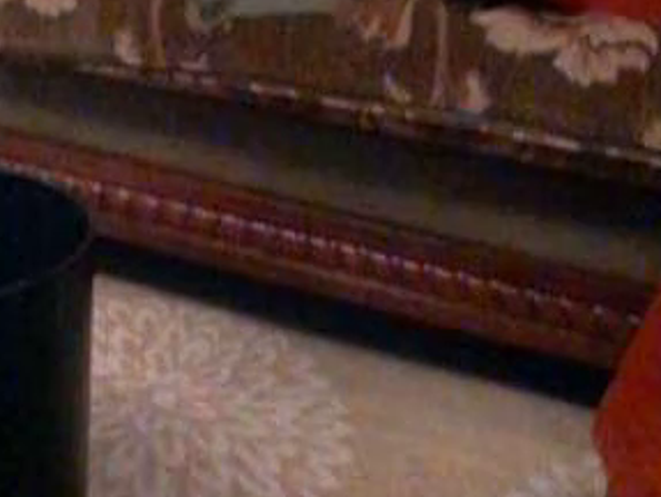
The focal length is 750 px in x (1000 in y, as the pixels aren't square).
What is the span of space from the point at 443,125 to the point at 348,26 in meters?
0.13

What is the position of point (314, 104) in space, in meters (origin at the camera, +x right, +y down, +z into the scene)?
(-0.020, -0.119, 0.846)

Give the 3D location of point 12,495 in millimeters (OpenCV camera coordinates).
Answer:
(-197, 115, 440)

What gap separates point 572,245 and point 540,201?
0.188 ft

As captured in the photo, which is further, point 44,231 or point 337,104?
point 337,104

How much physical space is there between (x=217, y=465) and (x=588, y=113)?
1.551 feet

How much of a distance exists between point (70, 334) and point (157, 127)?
53.0 centimetres

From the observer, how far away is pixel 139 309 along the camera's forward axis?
1.04 m

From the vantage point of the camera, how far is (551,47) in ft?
2.63

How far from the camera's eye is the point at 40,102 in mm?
979

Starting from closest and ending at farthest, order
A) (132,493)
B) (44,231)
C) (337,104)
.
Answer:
(44,231)
(132,493)
(337,104)

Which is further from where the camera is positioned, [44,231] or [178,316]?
[178,316]

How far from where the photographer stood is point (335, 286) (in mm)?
969

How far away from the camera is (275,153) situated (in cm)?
95.3

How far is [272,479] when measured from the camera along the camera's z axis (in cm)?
79.2

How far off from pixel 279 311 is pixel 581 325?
41.4 centimetres

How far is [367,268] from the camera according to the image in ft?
3.15

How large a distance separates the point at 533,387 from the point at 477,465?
205 millimetres

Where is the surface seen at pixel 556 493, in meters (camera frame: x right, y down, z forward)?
(0.250, 0.207, 0.856)

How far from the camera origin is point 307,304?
1142mm

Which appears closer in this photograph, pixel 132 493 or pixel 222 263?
pixel 132 493

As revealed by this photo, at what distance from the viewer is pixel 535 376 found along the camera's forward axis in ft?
3.53

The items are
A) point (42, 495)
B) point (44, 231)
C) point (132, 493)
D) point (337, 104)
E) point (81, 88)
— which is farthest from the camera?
point (81, 88)
